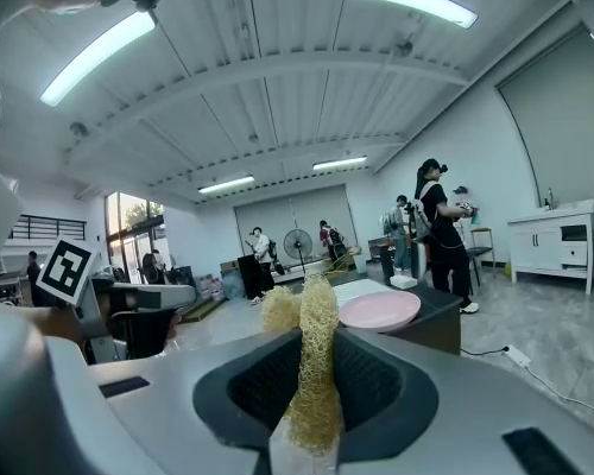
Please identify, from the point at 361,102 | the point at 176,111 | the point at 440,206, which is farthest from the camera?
the point at 361,102

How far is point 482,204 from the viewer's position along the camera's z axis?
6.121 ft

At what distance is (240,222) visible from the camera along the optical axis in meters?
5.11

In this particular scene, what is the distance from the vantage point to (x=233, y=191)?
4935mm

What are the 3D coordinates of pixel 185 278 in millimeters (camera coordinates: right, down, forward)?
(-2965, 1064, 4407)

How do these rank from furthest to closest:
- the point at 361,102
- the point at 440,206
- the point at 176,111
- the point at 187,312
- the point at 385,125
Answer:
the point at 187,312, the point at 385,125, the point at 361,102, the point at 176,111, the point at 440,206

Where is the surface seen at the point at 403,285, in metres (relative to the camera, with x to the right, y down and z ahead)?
(0.432, 0.199, 0.643)

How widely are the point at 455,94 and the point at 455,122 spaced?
503 millimetres

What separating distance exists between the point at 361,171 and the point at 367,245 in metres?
2.21

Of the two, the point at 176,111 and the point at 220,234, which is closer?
the point at 176,111

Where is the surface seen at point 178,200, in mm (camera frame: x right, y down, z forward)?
(-3115, -976, 4330)

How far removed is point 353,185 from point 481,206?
134.14 inches

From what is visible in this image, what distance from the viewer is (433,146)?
2639 millimetres

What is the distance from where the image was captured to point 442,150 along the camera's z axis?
2439 millimetres

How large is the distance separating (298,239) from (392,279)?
3936mm

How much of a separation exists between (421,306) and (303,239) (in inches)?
165.20

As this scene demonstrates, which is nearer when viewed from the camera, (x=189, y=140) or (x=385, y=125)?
(x=189, y=140)

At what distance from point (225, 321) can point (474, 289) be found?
3879mm

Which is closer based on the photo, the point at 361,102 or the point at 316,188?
the point at 361,102

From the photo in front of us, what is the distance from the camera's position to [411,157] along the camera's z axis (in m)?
3.30

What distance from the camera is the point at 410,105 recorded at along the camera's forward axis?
2.26 metres

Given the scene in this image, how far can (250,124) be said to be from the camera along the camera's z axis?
2.40 m

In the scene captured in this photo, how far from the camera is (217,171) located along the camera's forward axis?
3325mm
